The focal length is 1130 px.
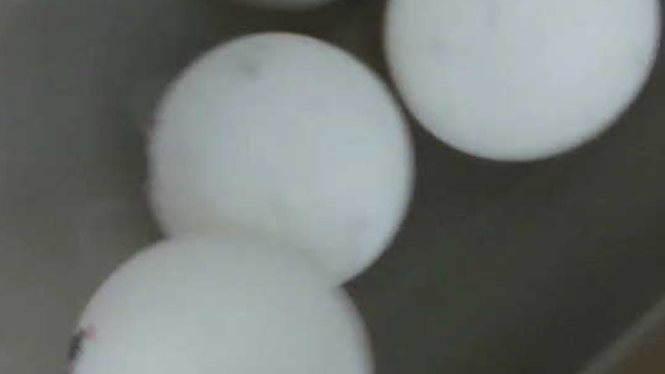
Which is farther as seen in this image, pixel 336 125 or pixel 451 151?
pixel 451 151

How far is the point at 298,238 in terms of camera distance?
16.5cm

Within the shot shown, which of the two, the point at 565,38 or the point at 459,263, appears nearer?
the point at 565,38

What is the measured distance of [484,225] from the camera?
20.4cm

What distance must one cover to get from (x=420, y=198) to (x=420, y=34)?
3.7cm

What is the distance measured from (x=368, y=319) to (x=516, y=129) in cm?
4.6

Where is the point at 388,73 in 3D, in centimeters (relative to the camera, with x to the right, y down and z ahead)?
(1.0, -2.0, 20.3)

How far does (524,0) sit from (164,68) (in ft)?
0.206

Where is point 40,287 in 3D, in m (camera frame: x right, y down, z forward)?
(-0.050, 0.017, 0.190)

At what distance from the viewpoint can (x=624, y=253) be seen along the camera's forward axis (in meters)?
0.208

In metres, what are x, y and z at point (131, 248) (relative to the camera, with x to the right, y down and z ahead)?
(-0.035, 0.010, 0.193)

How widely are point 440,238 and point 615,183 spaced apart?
33 mm

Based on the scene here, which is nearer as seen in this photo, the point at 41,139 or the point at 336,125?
the point at 336,125

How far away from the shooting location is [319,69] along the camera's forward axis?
16.8 cm

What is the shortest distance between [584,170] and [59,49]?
95mm

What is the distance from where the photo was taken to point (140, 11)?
196 millimetres

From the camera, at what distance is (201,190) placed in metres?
0.164

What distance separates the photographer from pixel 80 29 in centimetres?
19.4

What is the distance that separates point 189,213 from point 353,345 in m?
0.031

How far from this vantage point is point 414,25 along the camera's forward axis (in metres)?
0.175

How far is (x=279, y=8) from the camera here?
0.189 m
